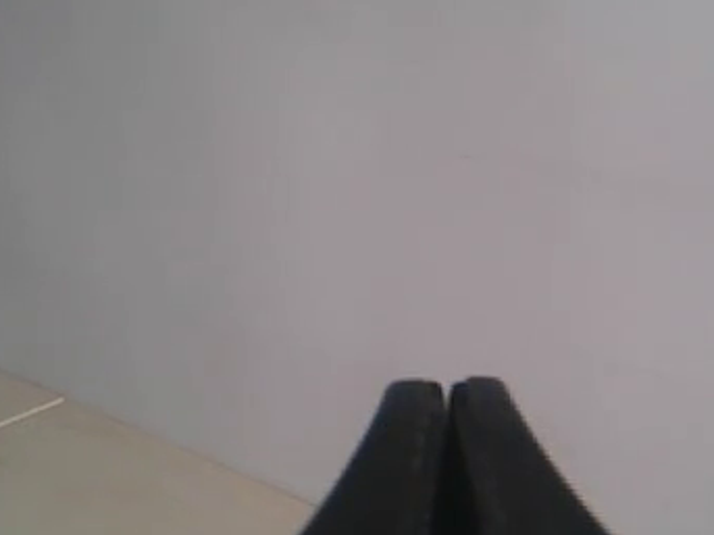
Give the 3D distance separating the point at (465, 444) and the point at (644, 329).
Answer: Around 67 centimeters, point to point.
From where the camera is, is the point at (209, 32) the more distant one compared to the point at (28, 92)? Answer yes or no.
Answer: No.
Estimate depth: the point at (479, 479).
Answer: About 9 centimeters from the camera.
